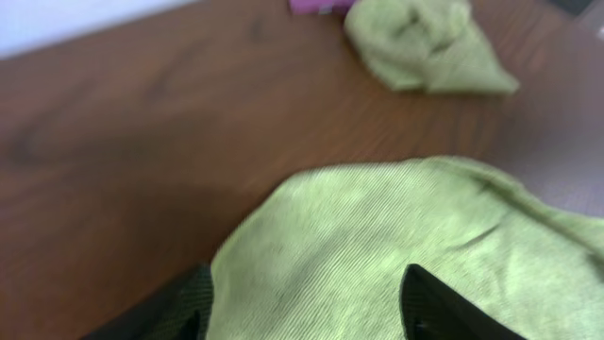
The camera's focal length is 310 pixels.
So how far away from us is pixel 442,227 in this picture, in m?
0.250
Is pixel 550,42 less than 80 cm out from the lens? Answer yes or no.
Yes.
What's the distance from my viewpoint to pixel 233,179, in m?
0.240
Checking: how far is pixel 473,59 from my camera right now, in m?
0.350
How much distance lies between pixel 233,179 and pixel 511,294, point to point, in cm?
23.2
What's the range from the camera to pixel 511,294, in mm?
234
